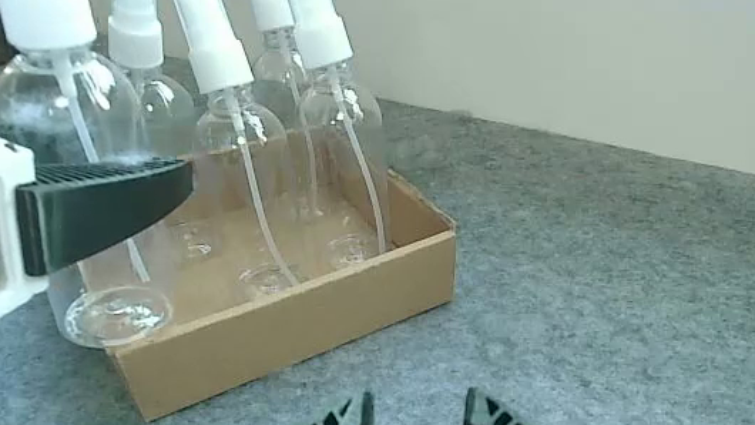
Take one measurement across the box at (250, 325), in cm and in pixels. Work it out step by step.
True size ≈ 15.4 cm
Endpoints: (129, 389), (450, 221)
Size in pixels = √((450 − 129)² + (389 − 221)²) = 362 px
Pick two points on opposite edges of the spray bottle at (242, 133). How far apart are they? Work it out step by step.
True size ≈ 3.8 cm
Endpoints: (194, 143), (281, 126)
Size in pixels = √((281 − 194)² + (143 − 126)²) = 89 px
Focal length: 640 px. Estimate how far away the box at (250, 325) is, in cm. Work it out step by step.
Distance = focal length × true size / size in pixels = 640 × 15.4 / 362 = 27.2 cm
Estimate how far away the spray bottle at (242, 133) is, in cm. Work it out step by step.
Distance = focal length × true size / size in pixels = 640 × 3.8 / 89 = 27.3 cm
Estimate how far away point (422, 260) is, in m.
0.289
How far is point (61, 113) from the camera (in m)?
0.186
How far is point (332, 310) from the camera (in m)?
0.278
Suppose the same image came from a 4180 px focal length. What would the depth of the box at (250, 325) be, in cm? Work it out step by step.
Distance = focal length × true size / size in pixels = 4180 × 15.4 / 362 = 177.8 cm
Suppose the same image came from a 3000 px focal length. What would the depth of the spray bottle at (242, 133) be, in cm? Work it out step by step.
Distance = focal length × true size / size in pixels = 3000 × 3.8 / 89 = 128.1 cm
